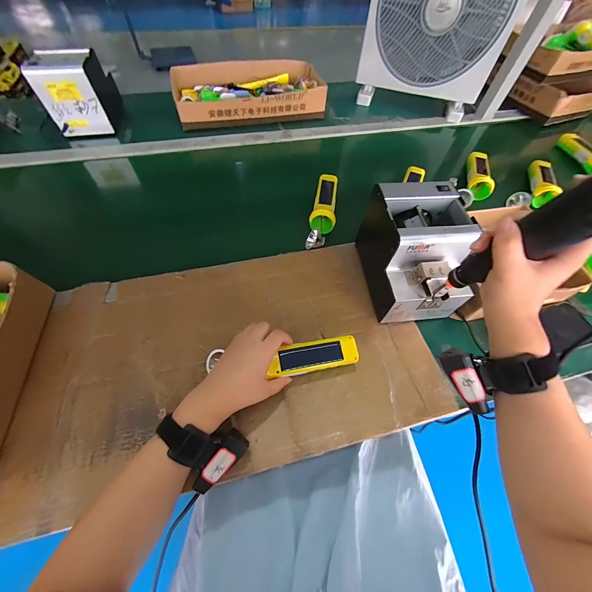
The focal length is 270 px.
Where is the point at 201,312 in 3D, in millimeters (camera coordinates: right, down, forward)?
(-154, 27, 435)

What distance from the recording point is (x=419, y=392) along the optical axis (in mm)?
398

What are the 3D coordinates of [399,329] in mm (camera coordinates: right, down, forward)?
(174, 56, 447)

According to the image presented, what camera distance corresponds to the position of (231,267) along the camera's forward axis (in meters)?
0.502

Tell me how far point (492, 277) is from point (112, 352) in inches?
19.51

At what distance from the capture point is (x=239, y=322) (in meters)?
0.435

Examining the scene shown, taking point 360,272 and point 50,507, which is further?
point 360,272

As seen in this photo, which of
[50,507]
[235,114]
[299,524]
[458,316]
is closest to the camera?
[50,507]

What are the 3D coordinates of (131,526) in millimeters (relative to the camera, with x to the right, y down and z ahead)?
(-170, 238, 275)

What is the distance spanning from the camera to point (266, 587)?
0.327m

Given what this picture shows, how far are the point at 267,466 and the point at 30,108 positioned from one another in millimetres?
1082

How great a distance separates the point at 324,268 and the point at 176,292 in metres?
0.266

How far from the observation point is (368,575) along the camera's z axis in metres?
0.337

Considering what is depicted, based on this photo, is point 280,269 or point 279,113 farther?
point 279,113

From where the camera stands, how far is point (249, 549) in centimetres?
36.1

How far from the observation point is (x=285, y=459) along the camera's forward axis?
34.6 centimetres

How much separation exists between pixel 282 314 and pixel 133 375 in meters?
0.238

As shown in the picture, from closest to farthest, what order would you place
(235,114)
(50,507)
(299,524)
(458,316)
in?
1. (50,507)
2. (299,524)
3. (458,316)
4. (235,114)

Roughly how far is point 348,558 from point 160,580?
279mm

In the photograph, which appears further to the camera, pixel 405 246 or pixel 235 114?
pixel 235 114

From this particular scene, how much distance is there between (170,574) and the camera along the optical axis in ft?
1.298

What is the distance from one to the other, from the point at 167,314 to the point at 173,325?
0.073 ft

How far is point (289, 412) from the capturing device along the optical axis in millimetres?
373
